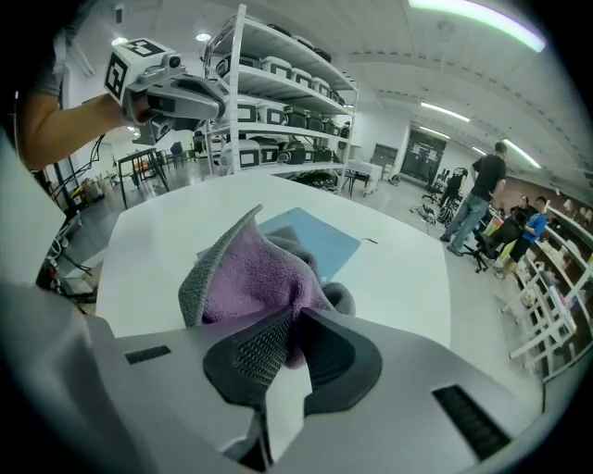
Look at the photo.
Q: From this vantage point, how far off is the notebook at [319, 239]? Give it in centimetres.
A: 24.0
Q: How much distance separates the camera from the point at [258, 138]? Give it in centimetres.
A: 118.7
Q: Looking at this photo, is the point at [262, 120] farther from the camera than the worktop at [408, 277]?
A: yes
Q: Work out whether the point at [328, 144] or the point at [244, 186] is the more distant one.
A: point at [328, 144]
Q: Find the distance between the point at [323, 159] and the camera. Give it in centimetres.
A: 211.3
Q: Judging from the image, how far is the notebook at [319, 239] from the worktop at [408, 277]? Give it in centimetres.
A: 16.3
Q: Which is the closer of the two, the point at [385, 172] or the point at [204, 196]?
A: point at [204, 196]
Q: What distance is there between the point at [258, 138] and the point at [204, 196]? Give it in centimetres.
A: 119.5
